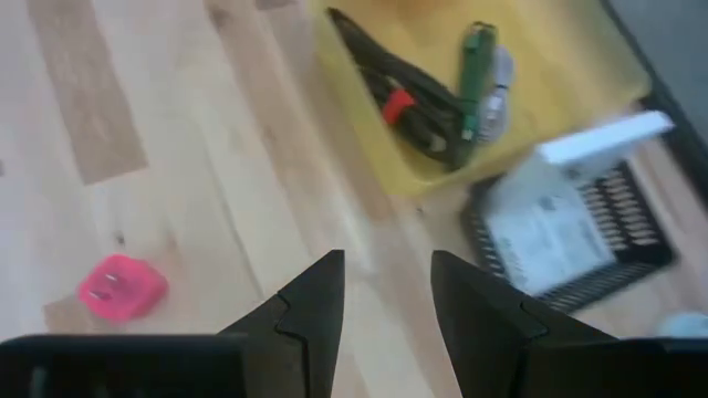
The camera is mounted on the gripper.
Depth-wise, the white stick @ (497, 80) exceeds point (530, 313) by 11.0 in.
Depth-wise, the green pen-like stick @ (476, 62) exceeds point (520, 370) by 11.5 in.
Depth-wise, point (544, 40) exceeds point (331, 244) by 3.7 in.
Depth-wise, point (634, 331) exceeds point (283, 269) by 1.7 in.
